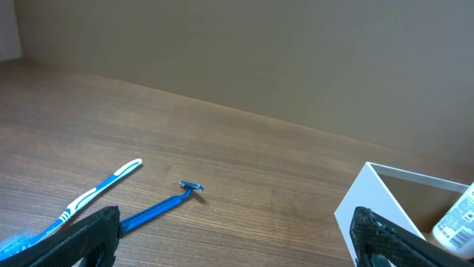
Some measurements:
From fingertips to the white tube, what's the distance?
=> 37.8 cm
